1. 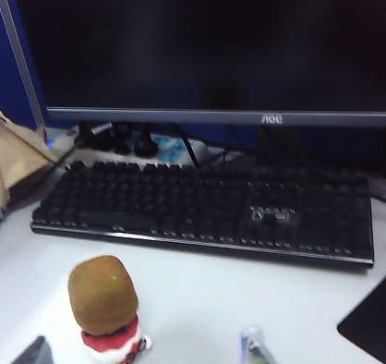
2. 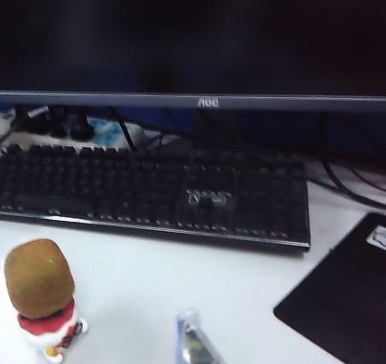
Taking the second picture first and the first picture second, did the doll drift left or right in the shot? right
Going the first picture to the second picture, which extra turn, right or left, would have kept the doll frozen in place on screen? left
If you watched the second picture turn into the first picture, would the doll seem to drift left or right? right
